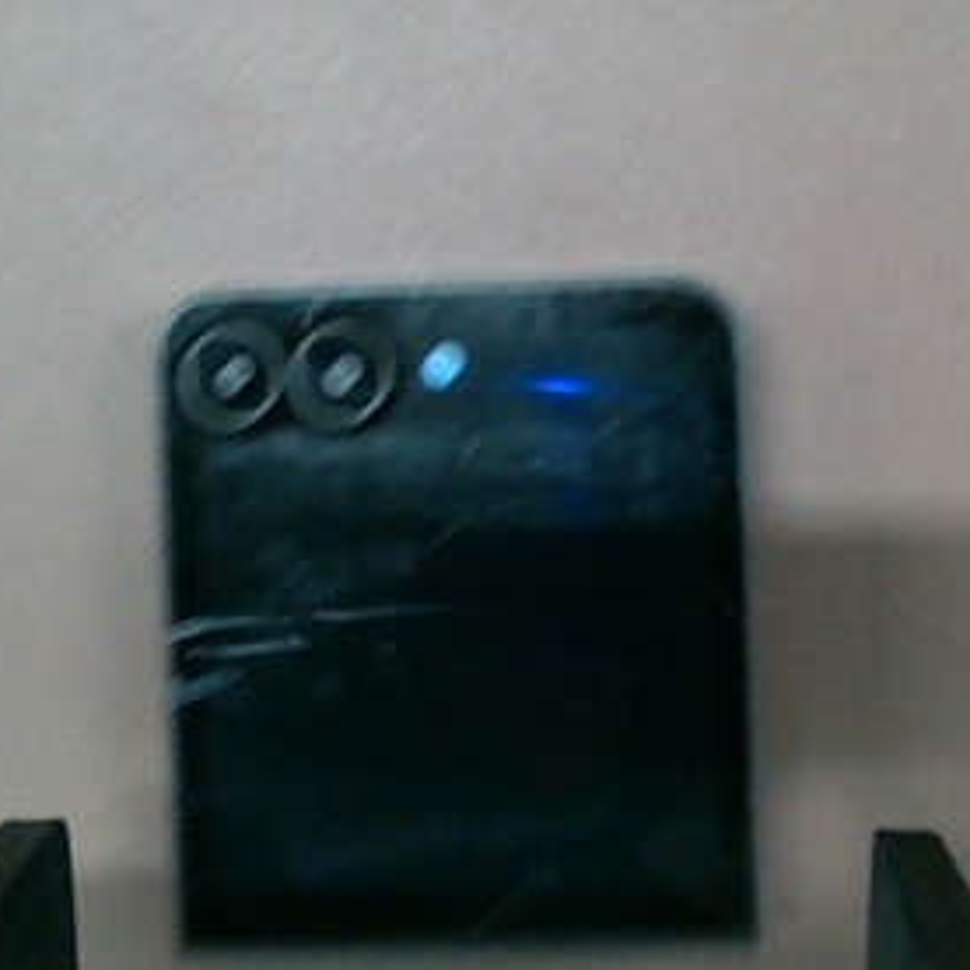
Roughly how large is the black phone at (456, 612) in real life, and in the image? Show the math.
Physical span ≈ 8.2 cm
Edges: (448, 290), (465, 941)
Apparent span = sqrt((465 - 448)^2 + (941 - 290)^2) = 651 px
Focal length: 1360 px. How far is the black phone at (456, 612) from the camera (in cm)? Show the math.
Distance = focal length * physical span / apparent span = 1360 * 8.2 / 651 = 17.1 cm
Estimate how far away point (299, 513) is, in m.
0.168
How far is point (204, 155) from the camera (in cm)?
18.0
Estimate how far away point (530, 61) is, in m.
0.178
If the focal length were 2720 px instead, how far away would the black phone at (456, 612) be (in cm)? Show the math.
Distance = focal length * physical span / apparent span = 2720 * 8.2 / 651 = 34.3 cm
